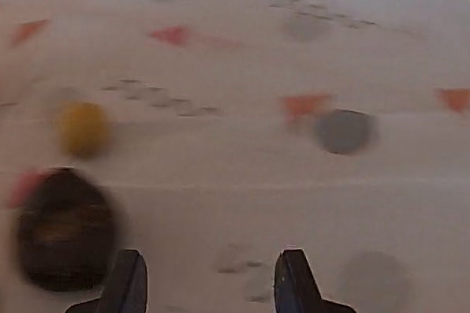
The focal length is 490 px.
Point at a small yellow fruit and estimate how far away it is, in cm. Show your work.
Pixel: (83, 126)
Edges: (84, 101), (84, 159)
Span in the image = 159 - 101 = 58 px
True span ≈ 2.7 cm
Distance from the camera = focal length * true span / span in the image = 490 * 2.7 / 58 = 22.8 cm
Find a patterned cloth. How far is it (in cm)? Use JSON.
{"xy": [457, 136], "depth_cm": 21.3}
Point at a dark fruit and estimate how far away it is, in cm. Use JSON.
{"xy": [65, 229], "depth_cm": 17.4}
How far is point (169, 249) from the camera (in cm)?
19.1
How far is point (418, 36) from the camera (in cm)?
26.5
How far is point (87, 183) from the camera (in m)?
0.184
